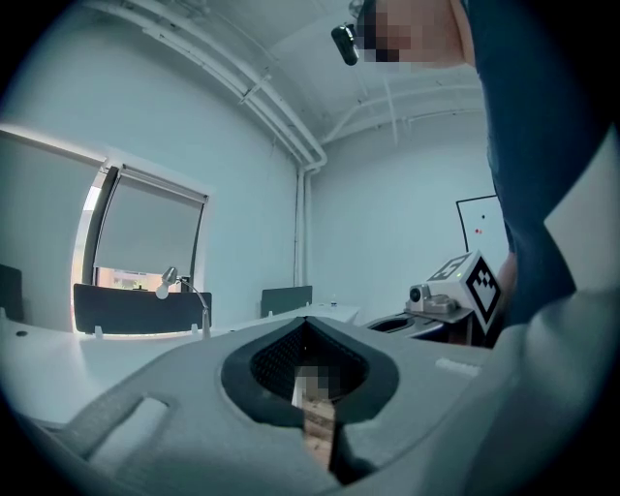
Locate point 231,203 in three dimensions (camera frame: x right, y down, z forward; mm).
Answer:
(-659, -360, 1117)

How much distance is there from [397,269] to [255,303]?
1.540m

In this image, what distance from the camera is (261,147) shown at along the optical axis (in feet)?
4.774

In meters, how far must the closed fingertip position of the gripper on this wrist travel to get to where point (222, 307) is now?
1.143

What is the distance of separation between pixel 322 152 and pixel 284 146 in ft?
1.778

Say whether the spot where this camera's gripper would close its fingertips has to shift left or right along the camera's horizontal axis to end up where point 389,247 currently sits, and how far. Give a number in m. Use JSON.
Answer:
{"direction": "right", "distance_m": 0.933}

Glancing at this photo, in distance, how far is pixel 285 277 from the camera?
163.6cm

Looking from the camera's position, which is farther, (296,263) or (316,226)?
(316,226)

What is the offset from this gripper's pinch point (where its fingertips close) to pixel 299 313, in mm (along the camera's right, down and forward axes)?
(-103, 603, 1248)

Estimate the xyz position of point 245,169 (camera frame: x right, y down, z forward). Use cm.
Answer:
(-62.5, -76.1, 126.6)

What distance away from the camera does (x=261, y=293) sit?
1.302m

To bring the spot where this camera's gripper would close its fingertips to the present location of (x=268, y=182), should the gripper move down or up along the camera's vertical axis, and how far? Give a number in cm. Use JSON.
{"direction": "up", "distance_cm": 78.0}

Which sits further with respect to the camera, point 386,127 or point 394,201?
point 386,127

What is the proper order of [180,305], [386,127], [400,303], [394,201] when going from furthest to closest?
1. [386,127]
2. [394,201]
3. [400,303]
4. [180,305]

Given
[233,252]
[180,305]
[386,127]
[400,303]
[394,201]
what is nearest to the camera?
[180,305]

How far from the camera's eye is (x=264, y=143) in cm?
151.5

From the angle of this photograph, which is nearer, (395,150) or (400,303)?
(400,303)

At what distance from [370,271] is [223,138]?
6.798ft

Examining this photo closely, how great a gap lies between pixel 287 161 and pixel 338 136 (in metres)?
0.889

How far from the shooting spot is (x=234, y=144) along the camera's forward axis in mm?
1150

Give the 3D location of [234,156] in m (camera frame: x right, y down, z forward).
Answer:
(-0.699, -0.848, 1.157)

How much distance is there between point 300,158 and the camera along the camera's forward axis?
77.62 inches

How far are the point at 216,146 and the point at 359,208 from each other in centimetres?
171.9

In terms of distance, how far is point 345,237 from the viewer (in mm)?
1845

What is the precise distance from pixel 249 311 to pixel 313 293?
0.936 m

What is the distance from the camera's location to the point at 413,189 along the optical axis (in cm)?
154.1

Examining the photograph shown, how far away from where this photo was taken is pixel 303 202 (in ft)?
6.678
